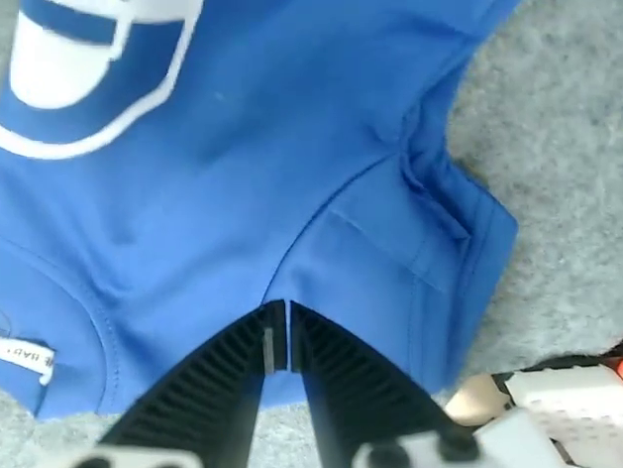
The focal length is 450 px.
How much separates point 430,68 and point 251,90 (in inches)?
2.48

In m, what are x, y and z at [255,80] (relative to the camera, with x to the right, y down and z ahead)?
(-0.019, -0.052, 0.152)

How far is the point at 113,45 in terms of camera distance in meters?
0.139

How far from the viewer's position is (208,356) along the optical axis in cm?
10.4

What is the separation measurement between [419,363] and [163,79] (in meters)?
0.160

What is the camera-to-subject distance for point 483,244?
0.191 metres

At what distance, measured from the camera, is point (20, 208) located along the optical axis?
0.524 feet

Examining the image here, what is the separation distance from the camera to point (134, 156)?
0.154 m

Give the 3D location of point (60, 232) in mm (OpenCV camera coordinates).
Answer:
(-91, -1, 163)

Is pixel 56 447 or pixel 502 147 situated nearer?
pixel 502 147

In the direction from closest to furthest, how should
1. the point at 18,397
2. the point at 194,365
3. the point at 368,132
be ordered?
the point at 194,365
the point at 368,132
the point at 18,397

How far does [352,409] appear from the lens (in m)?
0.089

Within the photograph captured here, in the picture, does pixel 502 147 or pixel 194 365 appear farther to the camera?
pixel 502 147

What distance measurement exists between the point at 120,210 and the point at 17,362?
0.311 feet

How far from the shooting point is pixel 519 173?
0.182 meters

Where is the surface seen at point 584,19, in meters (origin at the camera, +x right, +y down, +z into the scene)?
(0.095, -0.075, 0.156)

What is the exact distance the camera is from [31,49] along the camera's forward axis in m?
0.140

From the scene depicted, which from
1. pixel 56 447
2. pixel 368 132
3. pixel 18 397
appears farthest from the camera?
pixel 56 447

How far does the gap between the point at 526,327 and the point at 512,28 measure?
137 millimetres

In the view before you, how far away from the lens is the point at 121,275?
0.174 m

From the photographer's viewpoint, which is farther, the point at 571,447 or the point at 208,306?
the point at 571,447

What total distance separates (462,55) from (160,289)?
142 mm

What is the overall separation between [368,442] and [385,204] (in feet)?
0.340
